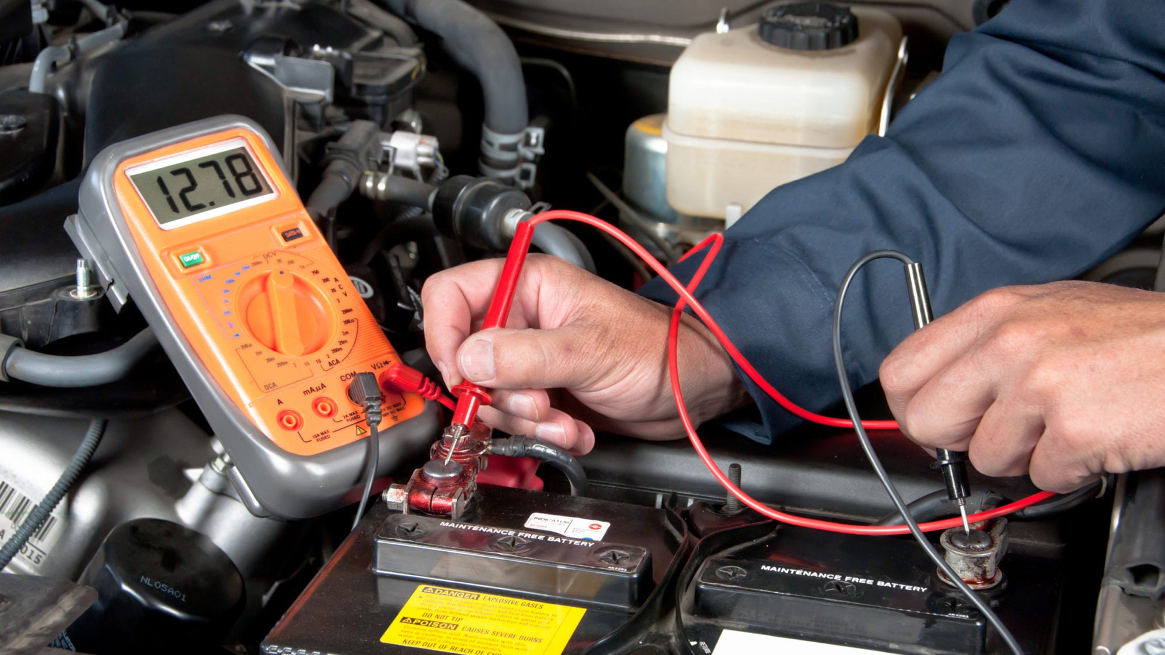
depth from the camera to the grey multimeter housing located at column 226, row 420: 25.8 inches.
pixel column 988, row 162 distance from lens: 31.4 inches.
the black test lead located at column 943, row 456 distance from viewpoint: 24.2 inches.
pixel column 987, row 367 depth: 23.4 inches.
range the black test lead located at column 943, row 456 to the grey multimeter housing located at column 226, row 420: 11.6 inches.
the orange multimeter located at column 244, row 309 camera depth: 26.8 inches.
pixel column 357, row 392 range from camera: 26.6 inches.
